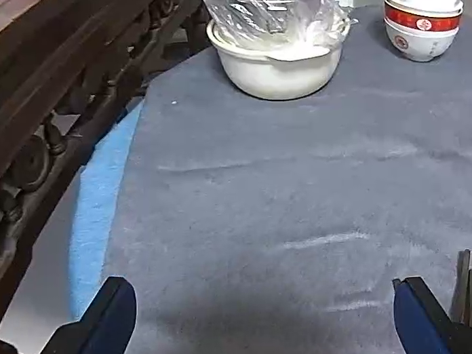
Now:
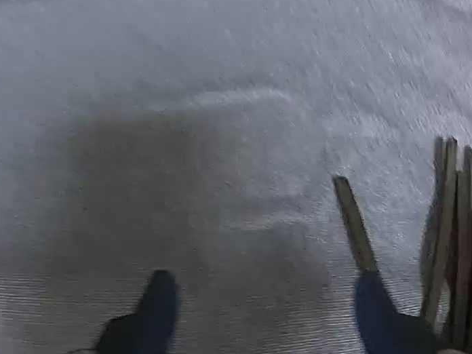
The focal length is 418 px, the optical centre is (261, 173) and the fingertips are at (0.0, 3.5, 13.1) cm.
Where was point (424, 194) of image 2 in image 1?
[450, 286]
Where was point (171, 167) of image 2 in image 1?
[297, 277]
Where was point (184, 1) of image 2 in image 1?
[298, 180]
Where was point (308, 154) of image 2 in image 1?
[378, 268]
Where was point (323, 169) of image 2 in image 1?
[387, 275]
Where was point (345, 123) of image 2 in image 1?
[400, 249]
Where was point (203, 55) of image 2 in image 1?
[313, 214]
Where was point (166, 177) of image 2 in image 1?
[294, 283]
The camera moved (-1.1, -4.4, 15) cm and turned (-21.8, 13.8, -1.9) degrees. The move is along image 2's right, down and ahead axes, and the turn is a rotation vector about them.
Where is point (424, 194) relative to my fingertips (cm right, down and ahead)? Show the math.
In image 1: (450, 286)
Lens distortion: too large to triangulate
Depth ~ 21.0 cm
Right of the camera ~ 8.7 cm
Down from the camera ~ 1.1 cm
From the fingertips = (right, down, depth) - fingertips = (8.7, 1.1, 21.0) - (0.0, 3.5, 13.1) = (8.7, -2.4, 7.9) cm
Between the fingers? no
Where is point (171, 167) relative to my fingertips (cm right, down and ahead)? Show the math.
In image 1: (297, 277)
Lens distortion: too large to triangulate
Depth ~ 19.6 cm
Right of the camera = (x - centre x) * depth / focal length = (171 - 261) * 19.6 / 418 = -4.2 cm
Down from the camera = (y - centre y) * depth / focal length = (167 - 173) * 19.6 / 418 = -0.3 cm
From the fingertips = (right, down, depth) - fingertips = (-4.2, -0.3, 19.6) - (0.0, 3.5, 13.1) = (-4.2, -3.8, 6.5) cm
Between the fingers? no
